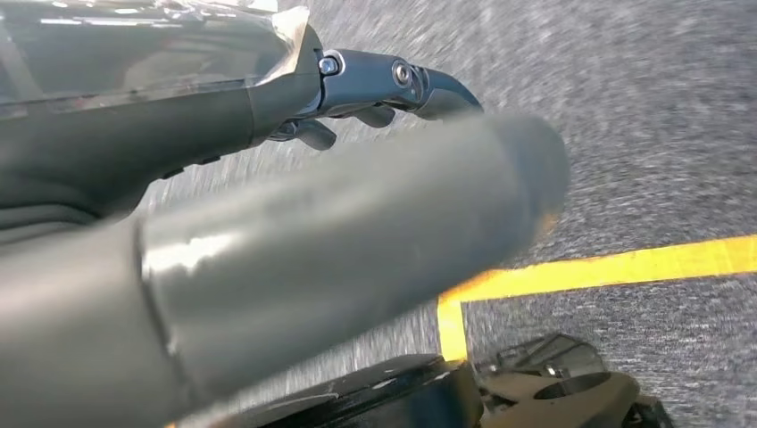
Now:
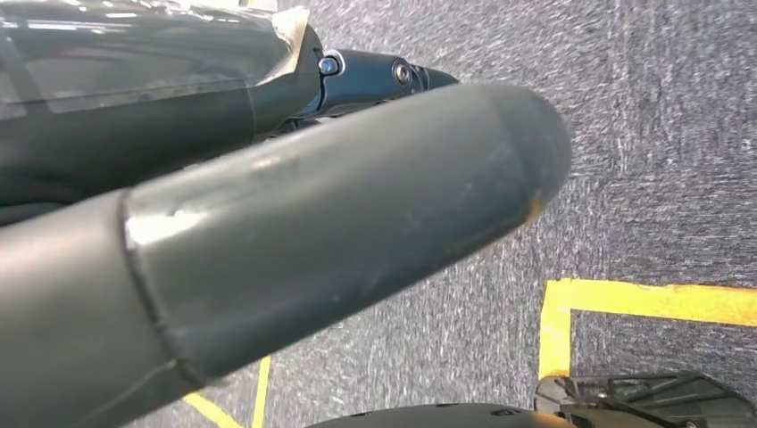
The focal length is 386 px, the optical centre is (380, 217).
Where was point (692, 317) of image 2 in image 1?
[547, 289]
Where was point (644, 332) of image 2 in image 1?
[517, 309]
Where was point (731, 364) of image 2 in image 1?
[577, 319]
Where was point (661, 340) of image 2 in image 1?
[529, 312]
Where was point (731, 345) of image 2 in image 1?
[575, 305]
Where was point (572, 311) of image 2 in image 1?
[462, 304]
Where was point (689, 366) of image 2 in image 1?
[551, 328]
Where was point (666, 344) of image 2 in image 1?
[533, 315]
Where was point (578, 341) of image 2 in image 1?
[470, 327]
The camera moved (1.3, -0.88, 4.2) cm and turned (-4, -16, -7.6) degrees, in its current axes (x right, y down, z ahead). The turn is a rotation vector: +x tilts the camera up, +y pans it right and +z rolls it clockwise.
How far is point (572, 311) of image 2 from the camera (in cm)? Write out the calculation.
In image 1: (462, 304)
Lens distortion: small
Without the rotation = (462, 304) rotated by (4, 16, 7.6) degrees = (570, 302)
Disparity in y = 302 - 311 = -9 px, too small to triangulate
Depth by eye: about 66.1 cm
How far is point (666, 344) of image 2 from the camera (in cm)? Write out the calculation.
In image 1: (533, 315)
Lens distortion: small
Without the rotation = (533, 315) rotated by (4, 16, 7.6) degrees = (657, 330)
Disparity in y = 330 - 344 = -14 px
Pixels from centre = 330 - 217 = 113 px
Depth = (focal length * move down - pixels from centre * move ahead) / disparity = (386 * (-0.88) - 113 * 4.2) / (-14) = (-339.68 - 474.6) / (-14) = -814.28 / (-14) = 58.2 cm
